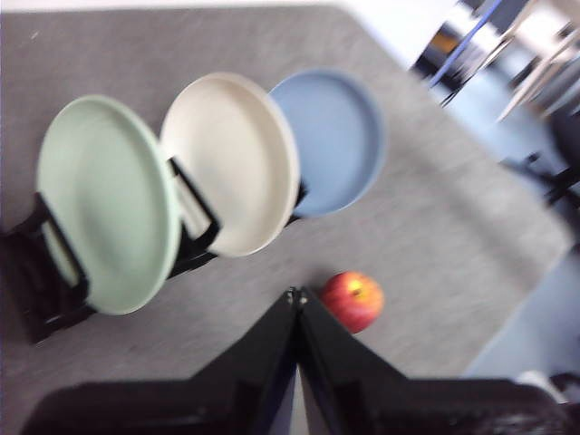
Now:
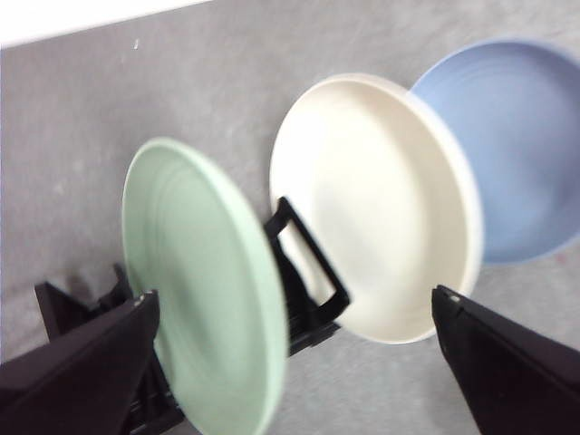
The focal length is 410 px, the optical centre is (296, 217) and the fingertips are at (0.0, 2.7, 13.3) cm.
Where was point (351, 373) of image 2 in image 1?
[219, 288]
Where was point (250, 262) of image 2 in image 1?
[159, 168]
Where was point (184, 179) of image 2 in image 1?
[104, 127]
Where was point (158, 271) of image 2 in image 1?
[70, 202]
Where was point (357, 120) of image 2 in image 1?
[226, 106]
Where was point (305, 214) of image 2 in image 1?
[189, 172]
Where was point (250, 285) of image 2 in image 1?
[157, 187]
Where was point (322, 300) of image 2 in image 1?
[199, 234]
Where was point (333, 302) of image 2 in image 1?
[209, 230]
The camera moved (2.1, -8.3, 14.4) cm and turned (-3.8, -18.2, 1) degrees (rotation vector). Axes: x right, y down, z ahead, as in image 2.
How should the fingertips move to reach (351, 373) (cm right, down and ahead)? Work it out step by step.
In image 1: (219, 288)
Lens distortion: small
Without the rotation = (219, 288) rotated by (3.8, 18.2, -1) degrees = (352, 260)
Disparity in y = 260 - 373 = -113 px
Pixels from centre = 260 - 217 = 43 px
Depth = (focal length * move down - pixels from centre * move ahead) / disparity = (410 * (-8.3) - 43 * 14.4) / (-113) = (-3403 - 619.2) / (-113) = -4022.2 / (-113) = 35.6 cm
Right of the camera = (x - centre x) * depth / focal length = (351 - 296) * 35.6 / 410 = 4.8 cm
Down from the camera = (y - centre y) * depth / focal length = (373 - 217) * 35.6 / 410 = 13.5 cm
Offset = (right, down, depth) - fingertips = (4.8, 13.5, 35.6) - (0.0, 2.7, 13.3) = (4.8, 10.8, 22.3) cm
Between the fingers? no
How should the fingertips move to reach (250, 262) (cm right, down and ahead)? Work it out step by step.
In image 1: (159, 168)
Lens distortion: small
Without the rotation = (159, 168) rotated by (3.8, 18.2, -1) degrees = (292, 144)
Disparity in y = 144 - 262 = -118 px
Pixels from centre = 144 - 217 = -73 px
Depth = (focal length * move down - pixels from centre * move ahead) / disparity = (410 * (-8.3) - (-73) * 14.4) / (-118) = (-3403 - (-1051.2)) / (-118) = -2351.8 / (-118) = 19.9 cm
Right of the camera = (x - centre x) * depth / focal length = (250 - 296) * 19.9 / 410 = -2.2 cm
Down from the camera = (y - centre y) * depth / focal length = (262 - 217) * 19.9 / 410 = 2.2 cm
Offset = (right, down, depth) - fingertips = (-2.2, 2.2, 19.9) - (0.0, 2.7, 13.3) = (-2.2, -0.5, 6.6) cm
Between the fingers? no
